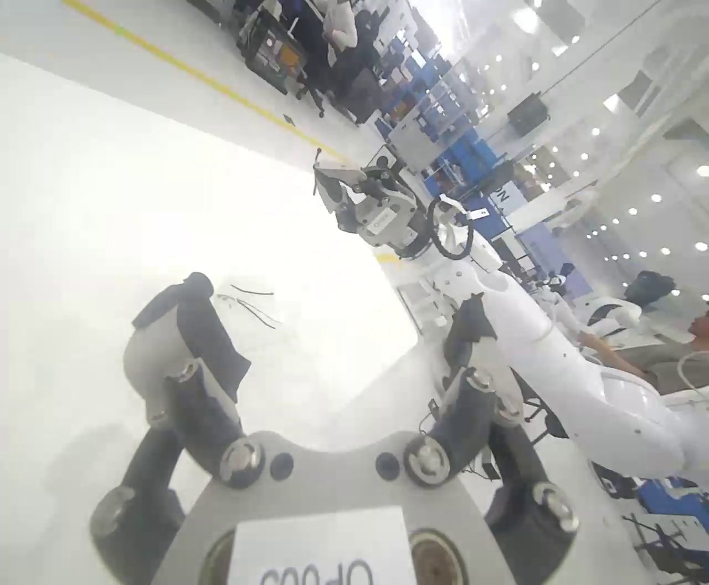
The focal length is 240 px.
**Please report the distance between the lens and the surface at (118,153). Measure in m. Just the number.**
0.35

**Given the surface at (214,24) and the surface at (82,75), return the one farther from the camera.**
surface at (214,24)

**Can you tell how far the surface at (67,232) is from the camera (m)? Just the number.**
0.27

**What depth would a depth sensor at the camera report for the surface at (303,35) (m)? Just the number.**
2.64

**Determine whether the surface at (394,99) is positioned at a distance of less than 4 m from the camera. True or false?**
false

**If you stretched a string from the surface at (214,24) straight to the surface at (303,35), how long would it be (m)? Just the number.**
0.87

